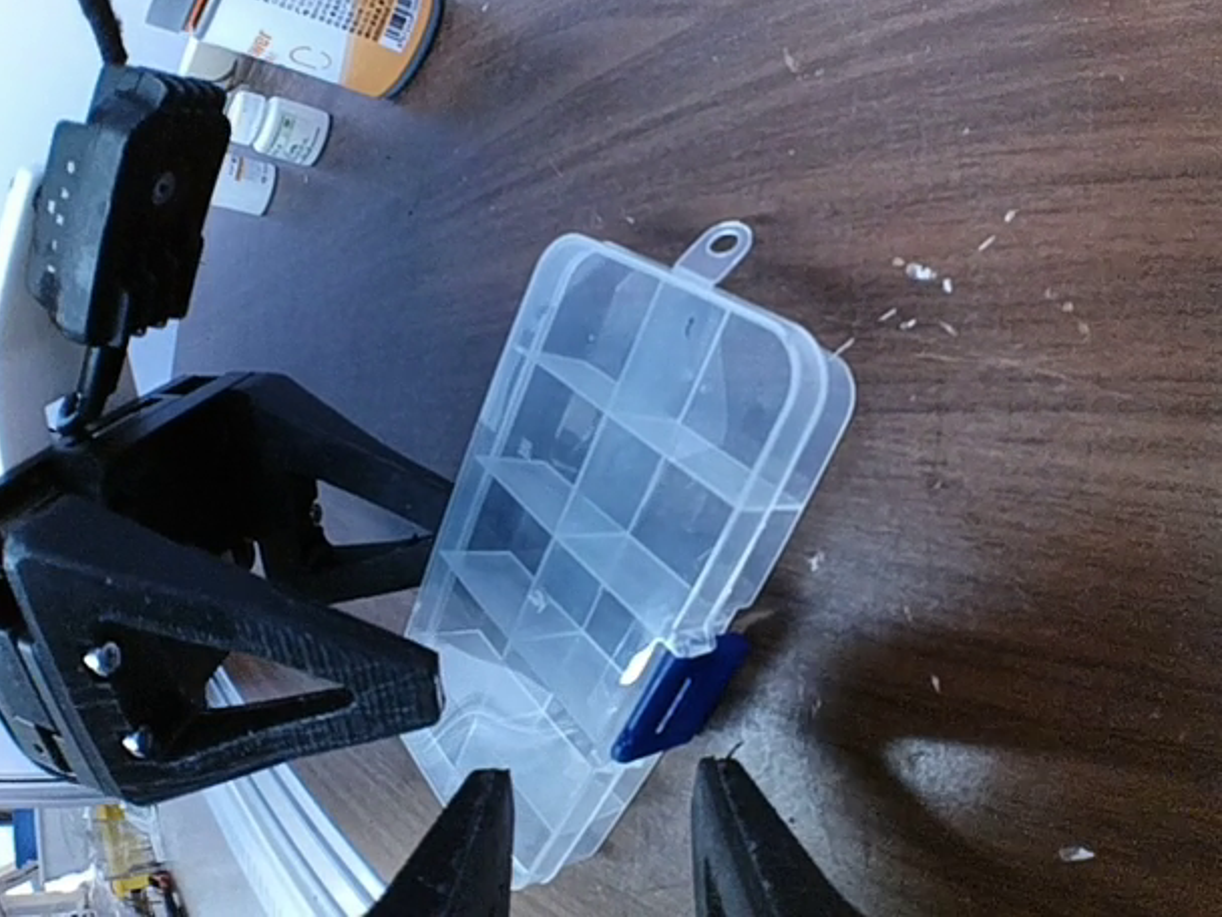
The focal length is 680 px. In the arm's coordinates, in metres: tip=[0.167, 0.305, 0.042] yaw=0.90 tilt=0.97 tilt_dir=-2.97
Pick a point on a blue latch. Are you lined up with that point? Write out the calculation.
Blue latch: pixel (684, 694)
Spot straight below the gripper: (729, 748)
Error right in the picture ≈ 0.000 m
Error up in the picture ≈ 0.013 m
Picture right, in the arm's axes = (cos(yaw), sin(yaw)) = (cos(0.90), sin(0.90)) = (0.622, 0.783)
Picture up, in the arm's axes = (-sin(yaw), cos(yaw)) = (-0.783, 0.622)
Move = error right × picture right + error up × picture up = 0.000 × (0.622, 0.783) + 0.013 × (-0.783, 0.622) = (-0.010, 0.008) m
Goal = tip + move = (0.167, 0.305) + (-0.010, 0.008) = (0.157, 0.313) m
Distance to move = √((-0.010)² + 0.008²) = 0.013 m
Lined up (within 0.02 m)? 0.013 < 0.02, so yes
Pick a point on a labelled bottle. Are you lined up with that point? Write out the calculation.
Labelled bottle: pixel (286, 131)
Spot straight below the gripper: (729, 748)
Error right in the picture ≈ -0.218 m
Error up in the picture ≈ 0.234 m
Picture right, in the arm's axes = (cos(yaw), sin(yaw)) = (cos(0.90), sin(0.90)) = (0.622, 0.783)
Picture up, in the arm's axes = (-sin(yaw), cos(yaw)) = (-0.783, 0.622)
Move = error right × picture right + error up × picture up = -0.218 × (0.622, 0.783) + 0.234 × (-0.783, 0.622) = (-0.319, -0.025) m
Goal = tip + move = (0.167, 0.305) + (-0.319, -0.025) = (-0.152, 0.280) m
Distance to move = √((-0.319)² + (-0.025)²) = 0.320 m
Lined up (within 0.02 m)? 0.320 ≥ 0.02, so no
